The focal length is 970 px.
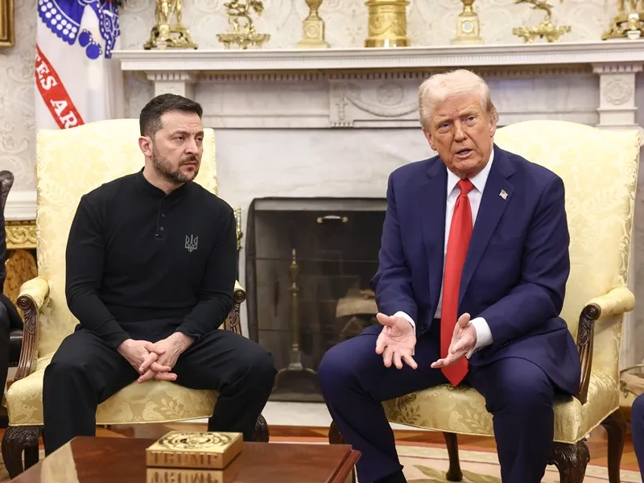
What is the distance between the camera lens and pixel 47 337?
323 cm

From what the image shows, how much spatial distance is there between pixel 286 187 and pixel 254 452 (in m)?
2.56

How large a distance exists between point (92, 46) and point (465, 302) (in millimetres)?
2487

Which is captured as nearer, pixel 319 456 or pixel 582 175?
pixel 319 456

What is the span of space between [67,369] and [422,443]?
5.41 ft

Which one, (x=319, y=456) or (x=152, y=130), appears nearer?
(x=319, y=456)

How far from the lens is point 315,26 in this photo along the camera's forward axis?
14.4ft

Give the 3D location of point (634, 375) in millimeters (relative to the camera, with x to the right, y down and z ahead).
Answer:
(1342, 575, 4166)

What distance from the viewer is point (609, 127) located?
423 centimetres

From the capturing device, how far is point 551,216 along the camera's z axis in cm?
272

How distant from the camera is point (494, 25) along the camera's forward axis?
4.40 metres

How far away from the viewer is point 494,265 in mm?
2701

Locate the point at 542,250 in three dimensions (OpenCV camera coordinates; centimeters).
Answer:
(61, 3, 269)

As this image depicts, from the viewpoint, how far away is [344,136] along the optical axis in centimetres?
456

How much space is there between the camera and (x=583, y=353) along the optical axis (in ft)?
8.87

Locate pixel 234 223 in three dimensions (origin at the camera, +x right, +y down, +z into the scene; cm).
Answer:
(-28, -6, 315)

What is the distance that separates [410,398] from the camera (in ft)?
8.88

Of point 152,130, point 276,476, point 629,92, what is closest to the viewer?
point 276,476

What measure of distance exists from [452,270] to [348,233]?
177 centimetres

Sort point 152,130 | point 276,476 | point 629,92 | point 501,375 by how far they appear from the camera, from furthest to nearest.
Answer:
point 629,92, point 152,130, point 501,375, point 276,476

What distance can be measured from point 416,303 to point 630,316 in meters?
1.94

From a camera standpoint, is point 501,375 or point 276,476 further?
point 501,375

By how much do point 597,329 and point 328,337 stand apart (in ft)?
6.12
